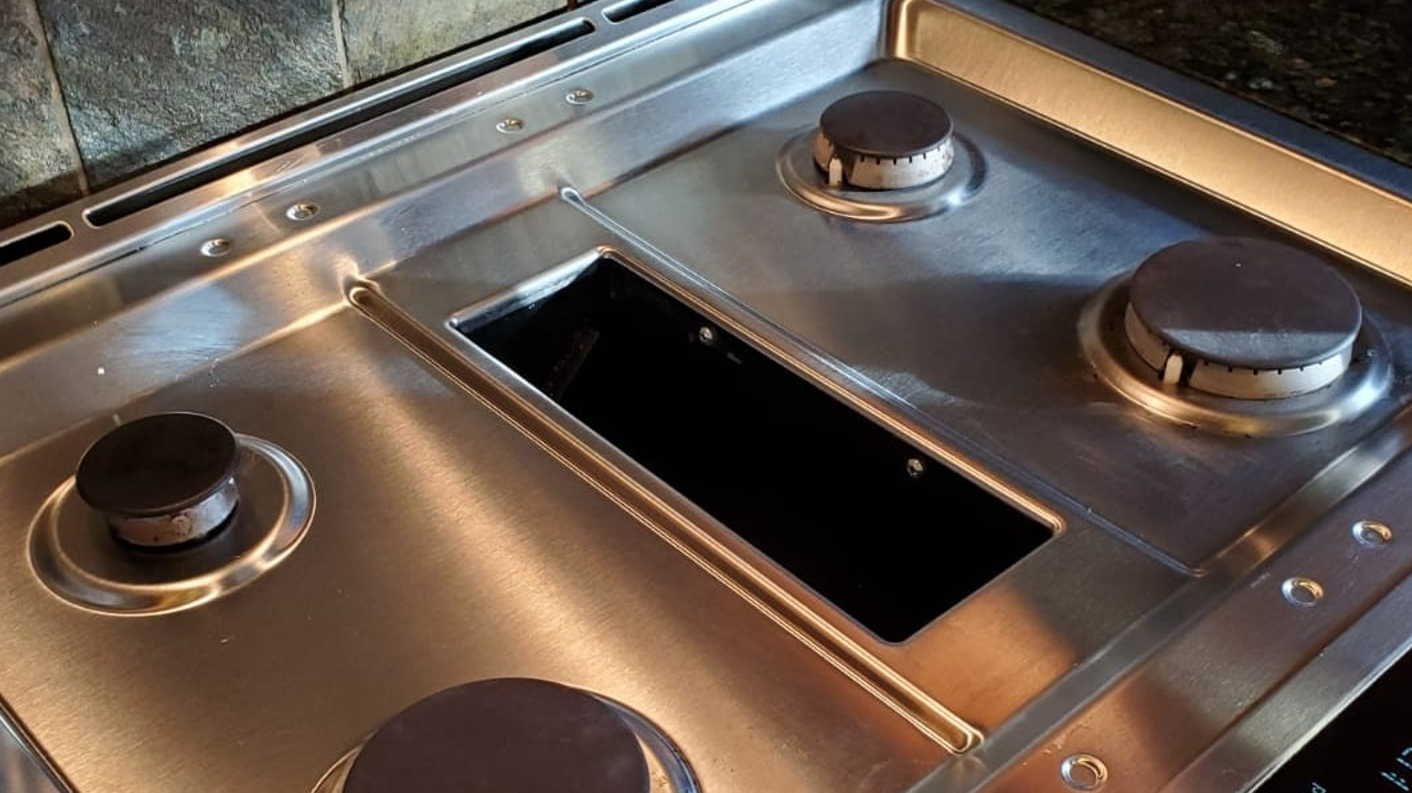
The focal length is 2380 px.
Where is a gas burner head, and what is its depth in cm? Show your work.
Location: (1238, 336)
Opposite edges: (1082, 316), (1386, 360)
Apparent size = √((1386 − 1082)² + (360 − 316)²) = 307 px
Physical size ≈ 12.5 cm
Distance = focal length × physical size / apparent size = 2380 × 12.5 / 307 = 96.9 cm
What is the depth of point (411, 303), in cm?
101.3
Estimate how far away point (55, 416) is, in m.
0.955
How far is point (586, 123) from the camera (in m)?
1.085
